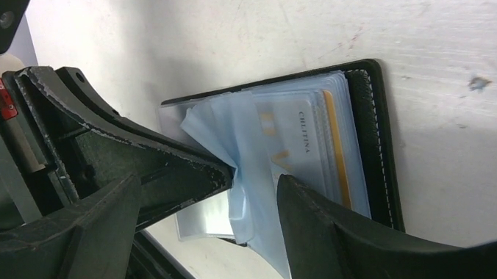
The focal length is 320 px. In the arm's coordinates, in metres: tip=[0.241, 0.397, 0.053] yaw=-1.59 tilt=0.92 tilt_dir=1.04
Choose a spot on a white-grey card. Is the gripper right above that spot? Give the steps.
White-grey card: pixel (298, 144)
Where the gripper would land: (251, 157)
Gap right in the image ≈ 0.028 m
Gap up in the image ≈ 0.020 m
Image right, in the arm's axes = (cos(yaw), sin(yaw)) = (cos(-1.59), sin(-1.59)) = (-0.019, -1.000)
Image up, in the arm's axes = (-sin(yaw), cos(yaw)) = (1.000, -0.019)
Move = gap right × image right + gap up × image up = 0.028 × (-0.019, -1.000) + 0.020 × (1.000, -0.019) = (0.019, -0.028) m
Target = tip + move = (0.241, 0.397) + (0.019, -0.028) = (0.260, 0.369) m
Length of the move = √(0.019² + (-0.028)²) = 0.034 m
Lined up (within 0.02 m)? 0.034 ≥ 0.02, so no
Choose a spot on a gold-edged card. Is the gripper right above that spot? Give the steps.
Gold-edged card: pixel (335, 147)
Where the gripper would land: (251, 157)
Gap right in the image ≈ 0.044 m
Gap up in the image ≈ 0.024 m
Image right, in the arm's axes = (cos(yaw), sin(yaw)) = (cos(-1.59), sin(-1.59)) = (-0.019, -1.000)
Image up, in the arm's axes = (-sin(yaw), cos(yaw)) = (1.000, -0.019)
Move = gap right × image right + gap up × image up = 0.044 × (-0.019, -1.000) + 0.024 × (1.000, -0.019) = (0.023, -0.044) m
Target = tip + move = (0.241, 0.397) + (0.023, -0.044) = (0.264, 0.353) m
Length of the move = √(0.023² + (-0.044)²) = 0.050 m
Lined up (within 0.02 m)? 0.050 ≥ 0.02, so no
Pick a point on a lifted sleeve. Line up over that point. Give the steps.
Lifted sleeve: pixel (251, 184)
Where the gripper would land: (251, 157)
Gap right in the image ≈ 0.000 m
Gap up in the image ≈ -0.017 m
Image right, in the arm's axes = (cos(yaw), sin(yaw)) = (cos(-1.59), sin(-1.59)) = (-0.019, -1.000)
Image up, in the arm's axes = (-sin(yaw), cos(yaw)) = (1.000, -0.019)
Move = gap right × image right + gap up × image up = 0.000 × (-0.019, -1.000) + (-0.017) × (1.000, -0.019) = (-0.017, 0.000) m
Target = tip + move = (0.241, 0.397) + (-0.017, 0.000) = (0.224, 0.397) m
Length of the move = √((-0.017)² + 0.000²) = 0.017 m
Lined up to begin with (within 0.02 m)? 0.017 < 0.02, so yes
